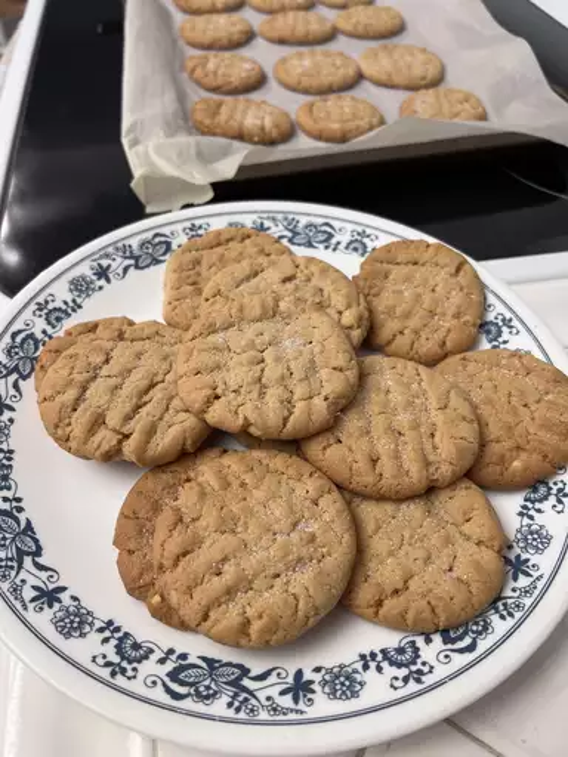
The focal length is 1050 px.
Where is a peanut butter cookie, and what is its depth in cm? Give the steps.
Location: (266, 370)
Edge pixels: (178, 361), (357, 377)
Span in the image = √((357 - 178)² + (377 - 361)²) = 180 px
True span ≈ 7.0 cm
Depth = focal length × true span / span in the image = 1050 × 7.0 / 180 = 40.8 cm
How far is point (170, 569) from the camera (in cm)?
37.7
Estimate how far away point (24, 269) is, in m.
0.521
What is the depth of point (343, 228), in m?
0.498
